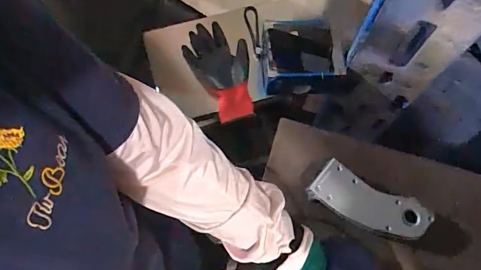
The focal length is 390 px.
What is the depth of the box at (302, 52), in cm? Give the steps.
Opposite edges: (287, 21), (287, 93)
Real size ≈ 14.6 cm
Size in the image = 93 − 21 = 72 px
Depth = focal length × real size ÷ size in the image = 390 × 14.6 ÷ 72 = 79.1 cm
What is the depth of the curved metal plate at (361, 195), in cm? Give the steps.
Opposite edges: (315, 177), (425, 232)
Real size ≈ 18.8 cm
Size in the image = √((425 − 315)² + (232 − 177)²) = 123 px
Depth = focal length × real size ÷ size in the image = 390 × 18.8 ÷ 123 = 59.6 cm
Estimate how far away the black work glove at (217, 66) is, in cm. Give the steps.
Opposite edges: (199, 23), (251, 114)
Real size ≈ 21.5 cm
Size in the image = √((251 − 199)² + (114 − 23)²) = 105 px
Depth = focal length × real size ÷ size in the image = 390 × 21.5 ÷ 105 = 79.9 cm
